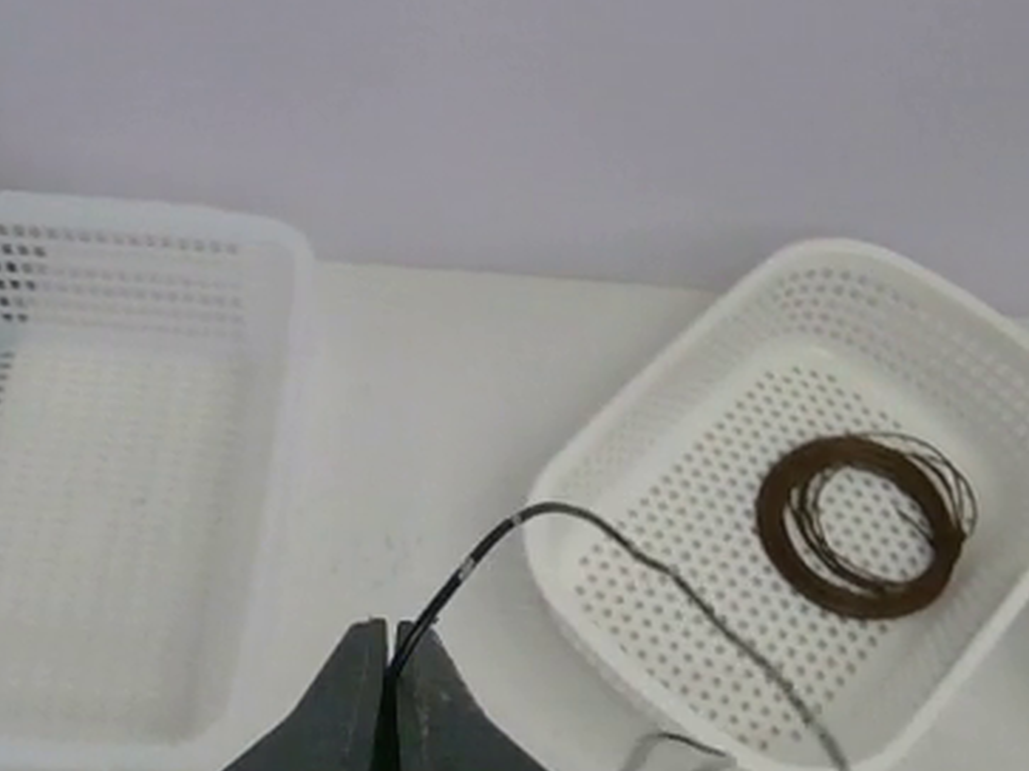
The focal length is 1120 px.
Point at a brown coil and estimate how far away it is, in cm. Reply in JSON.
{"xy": [789, 531], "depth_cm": 71.0}
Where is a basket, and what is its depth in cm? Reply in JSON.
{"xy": [4, 568], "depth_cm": 68.1}
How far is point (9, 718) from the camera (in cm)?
63.6
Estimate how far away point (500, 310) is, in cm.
79.7
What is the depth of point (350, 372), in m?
0.767
